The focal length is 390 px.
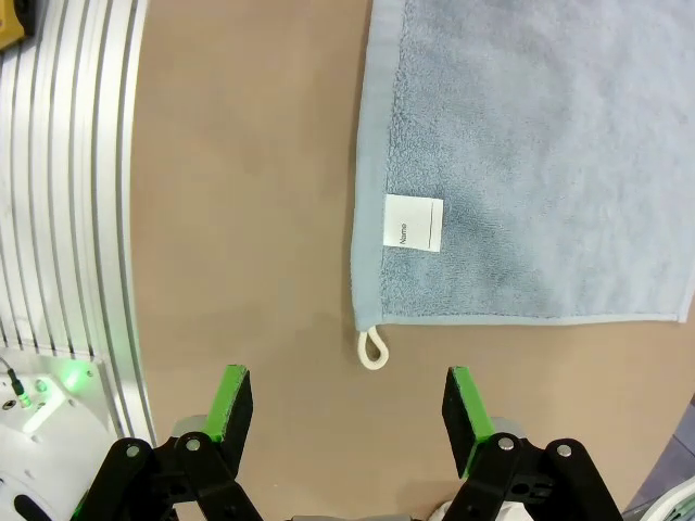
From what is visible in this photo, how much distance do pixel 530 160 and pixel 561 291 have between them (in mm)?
99

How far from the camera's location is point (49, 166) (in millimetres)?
312

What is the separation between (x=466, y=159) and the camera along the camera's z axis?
0.221 metres

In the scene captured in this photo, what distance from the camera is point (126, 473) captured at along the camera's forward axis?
0.076 metres

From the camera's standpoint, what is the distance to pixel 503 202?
0.760 ft

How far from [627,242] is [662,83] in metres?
0.138

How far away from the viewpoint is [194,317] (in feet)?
0.770

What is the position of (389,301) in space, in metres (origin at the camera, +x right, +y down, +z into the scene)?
(0.025, 0.020, 0.244)

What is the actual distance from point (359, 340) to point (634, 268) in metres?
0.230

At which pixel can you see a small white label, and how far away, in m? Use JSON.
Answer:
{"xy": [413, 223], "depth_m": 0.231}

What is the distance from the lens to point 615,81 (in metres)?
0.212

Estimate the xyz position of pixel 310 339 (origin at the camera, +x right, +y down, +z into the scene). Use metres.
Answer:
(-0.025, 0.045, 0.248)

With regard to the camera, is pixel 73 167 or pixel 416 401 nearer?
pixel 416 401

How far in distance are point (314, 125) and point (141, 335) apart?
0.570 feet

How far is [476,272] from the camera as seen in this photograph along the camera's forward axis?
246 millimetres

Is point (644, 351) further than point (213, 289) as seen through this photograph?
Yes

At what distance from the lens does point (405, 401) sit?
0.890 feet

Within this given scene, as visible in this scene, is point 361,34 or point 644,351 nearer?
point 361,34
